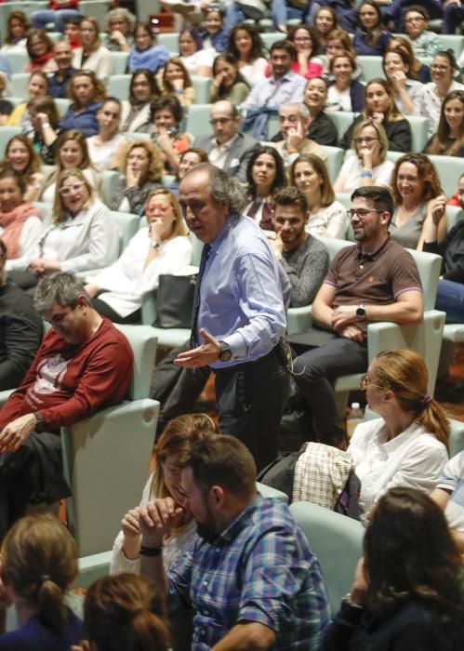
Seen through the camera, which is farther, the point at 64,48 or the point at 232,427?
the point at 64,48

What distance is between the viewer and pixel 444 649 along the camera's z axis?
3.05m

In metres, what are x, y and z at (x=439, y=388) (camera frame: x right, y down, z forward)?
(0.85, 0.26, 8.27)

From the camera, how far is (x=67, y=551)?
3665 mm

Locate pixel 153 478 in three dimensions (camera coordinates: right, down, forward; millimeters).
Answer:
(-177, 346, 4542)

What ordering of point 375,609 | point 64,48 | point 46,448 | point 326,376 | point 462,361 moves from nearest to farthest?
point 375,609
point 46,448
point 326,376
point 462,361
point 64,48

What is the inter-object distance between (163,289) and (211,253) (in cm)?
281

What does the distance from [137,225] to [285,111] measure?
1.47 metres

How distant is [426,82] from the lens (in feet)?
37.5

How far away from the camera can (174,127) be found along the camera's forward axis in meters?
11.1

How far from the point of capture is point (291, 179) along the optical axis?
8.58m

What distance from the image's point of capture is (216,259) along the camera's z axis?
509 cm

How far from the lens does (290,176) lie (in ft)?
28.2

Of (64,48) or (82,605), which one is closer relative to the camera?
(82,605)

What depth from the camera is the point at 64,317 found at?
5.84 meters

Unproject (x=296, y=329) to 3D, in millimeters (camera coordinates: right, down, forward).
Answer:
(240, 16, 7502)

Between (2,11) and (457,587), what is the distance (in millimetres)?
14781

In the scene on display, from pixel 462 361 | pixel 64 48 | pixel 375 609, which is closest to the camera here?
pixel 375 609

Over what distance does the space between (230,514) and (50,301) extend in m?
2.22

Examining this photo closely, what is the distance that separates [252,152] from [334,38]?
2607 millimetres

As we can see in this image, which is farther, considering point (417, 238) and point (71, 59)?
point (71, 59)

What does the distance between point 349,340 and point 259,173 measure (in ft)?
5.65

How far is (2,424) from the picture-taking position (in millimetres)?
6060
